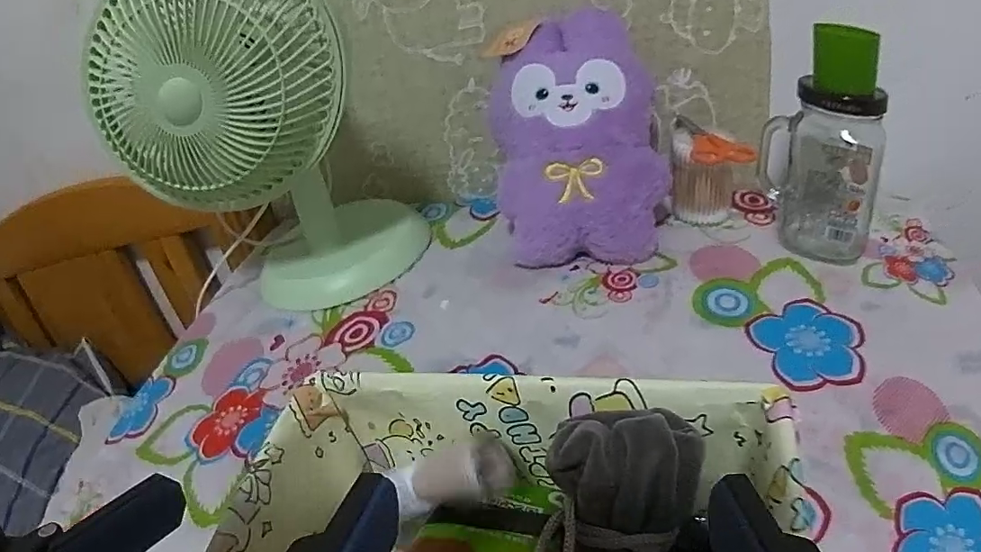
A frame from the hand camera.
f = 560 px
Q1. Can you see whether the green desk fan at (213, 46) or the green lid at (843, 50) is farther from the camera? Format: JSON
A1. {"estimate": "green lid"}

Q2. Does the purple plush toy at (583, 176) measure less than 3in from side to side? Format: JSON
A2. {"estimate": false}

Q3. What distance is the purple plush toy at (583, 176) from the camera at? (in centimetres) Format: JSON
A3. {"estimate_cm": 40.2}

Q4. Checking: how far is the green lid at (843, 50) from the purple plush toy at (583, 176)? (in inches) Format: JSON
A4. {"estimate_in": 8.6}

